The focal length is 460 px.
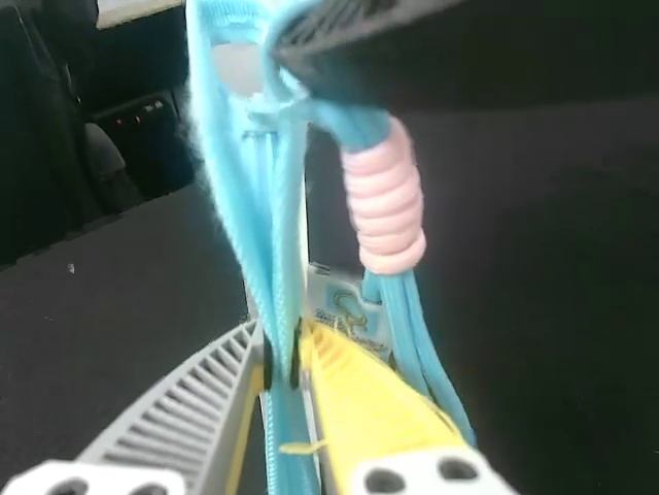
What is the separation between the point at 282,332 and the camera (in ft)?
0.403

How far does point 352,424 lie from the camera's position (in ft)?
0.284

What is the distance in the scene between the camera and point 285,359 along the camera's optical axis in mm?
125

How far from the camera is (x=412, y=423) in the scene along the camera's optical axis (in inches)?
3.34

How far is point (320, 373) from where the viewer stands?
4.00 inches

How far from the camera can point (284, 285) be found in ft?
0.402

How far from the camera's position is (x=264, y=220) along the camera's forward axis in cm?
12.3

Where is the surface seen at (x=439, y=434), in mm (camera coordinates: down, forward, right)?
(33, 83, 19)

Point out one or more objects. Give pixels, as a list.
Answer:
- pink coil [383, 210]

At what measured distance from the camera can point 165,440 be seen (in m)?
0.082
